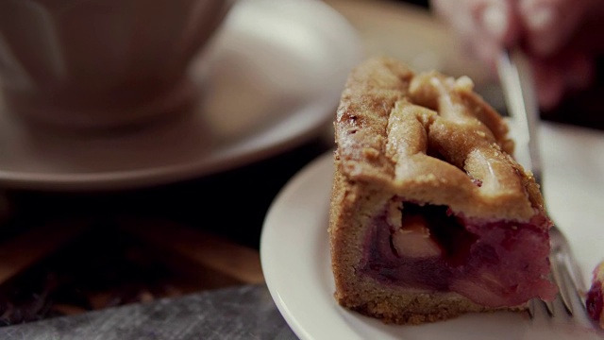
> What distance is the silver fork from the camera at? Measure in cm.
41.9 centimetres
